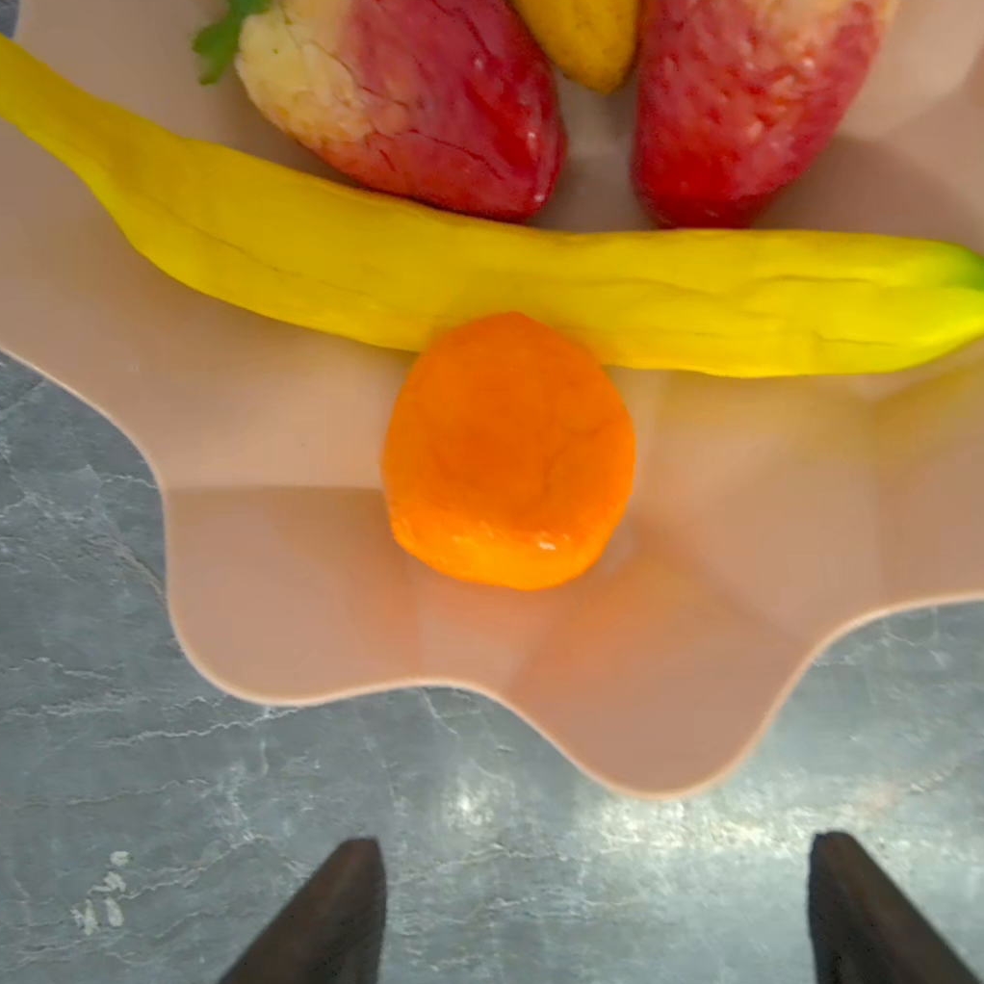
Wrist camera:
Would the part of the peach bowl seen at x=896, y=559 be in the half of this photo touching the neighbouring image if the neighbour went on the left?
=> No
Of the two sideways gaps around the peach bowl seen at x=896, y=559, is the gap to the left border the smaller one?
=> No
